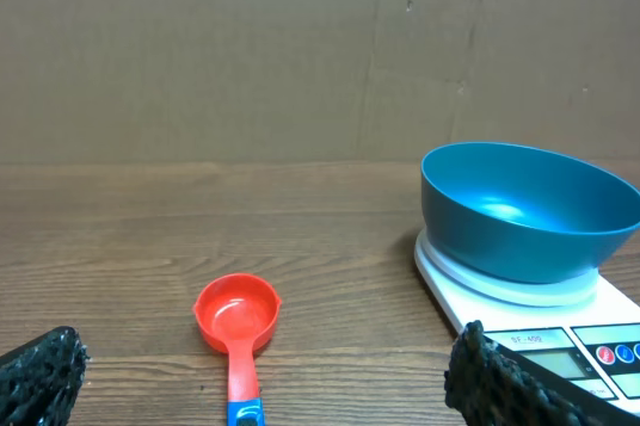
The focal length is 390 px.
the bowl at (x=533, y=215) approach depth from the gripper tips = 274 millimeters
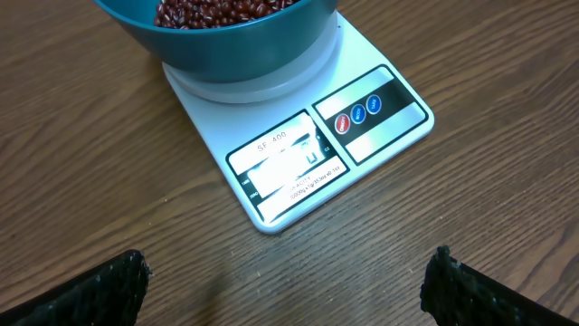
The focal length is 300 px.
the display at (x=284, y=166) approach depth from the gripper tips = 110 millimeters
